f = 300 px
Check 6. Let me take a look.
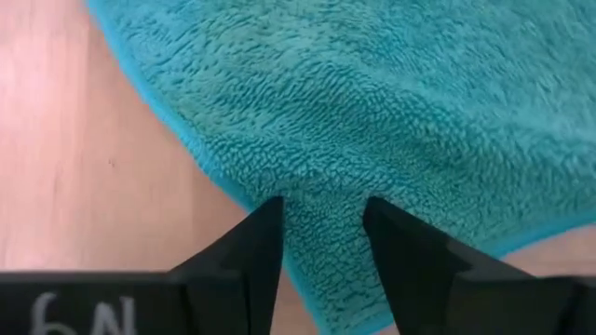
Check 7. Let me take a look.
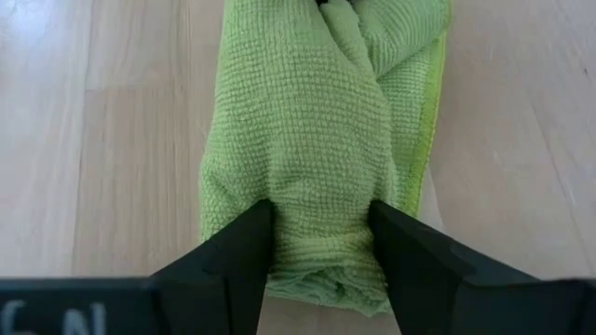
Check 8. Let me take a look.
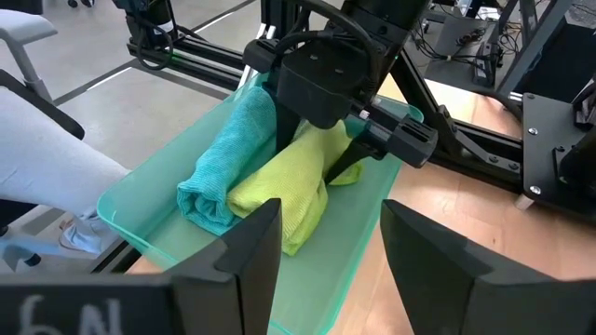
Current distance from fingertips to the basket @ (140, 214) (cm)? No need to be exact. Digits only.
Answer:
20
